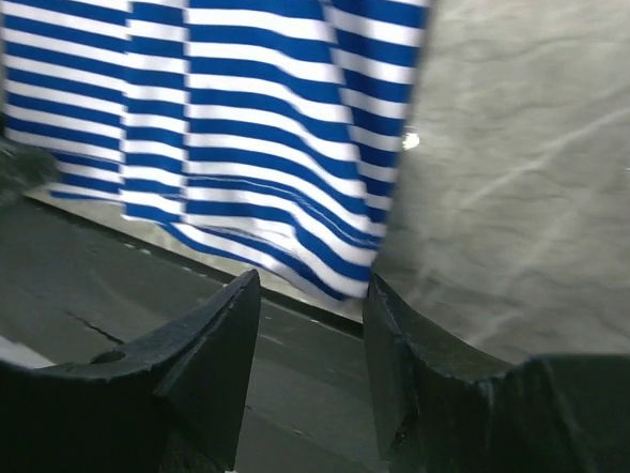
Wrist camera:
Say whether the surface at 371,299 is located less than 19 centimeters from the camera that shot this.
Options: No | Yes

Yes

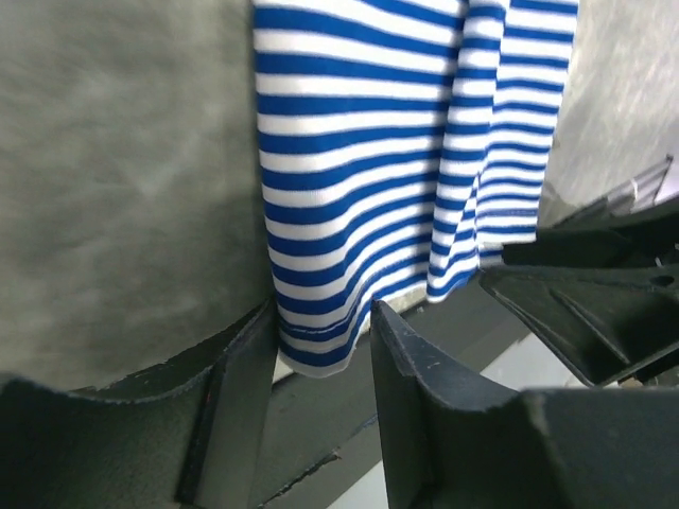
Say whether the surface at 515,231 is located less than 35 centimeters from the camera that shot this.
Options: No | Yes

Yes

